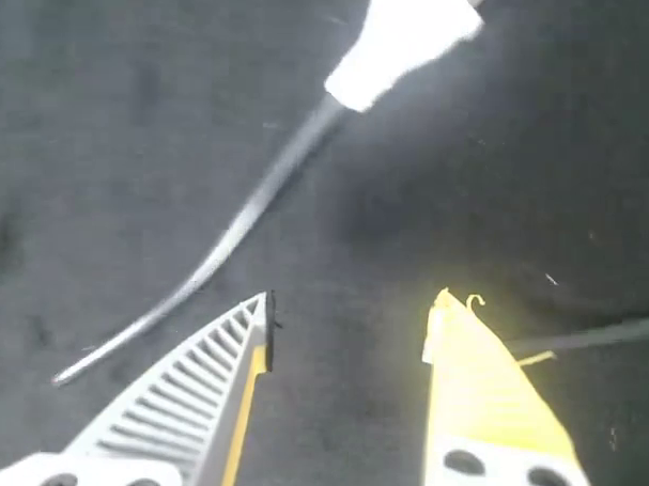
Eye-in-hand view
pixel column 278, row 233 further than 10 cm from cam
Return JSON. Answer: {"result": true}
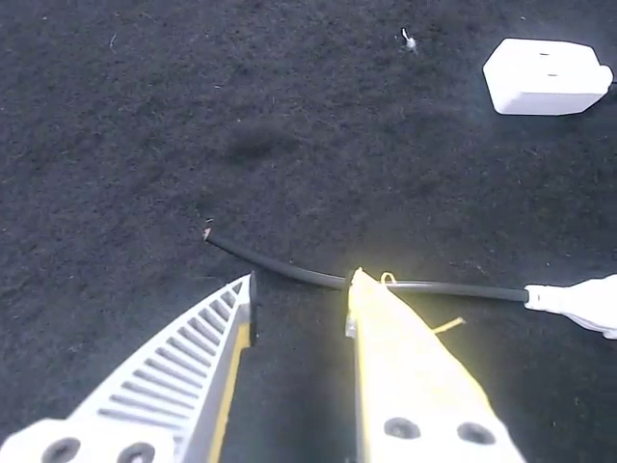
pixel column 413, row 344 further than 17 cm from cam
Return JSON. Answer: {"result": false}
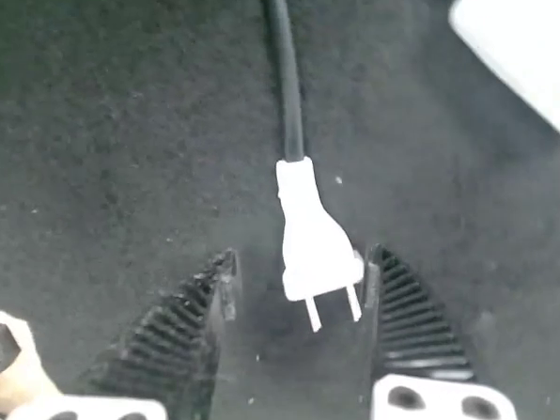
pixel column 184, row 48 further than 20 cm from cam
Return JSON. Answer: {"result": false}
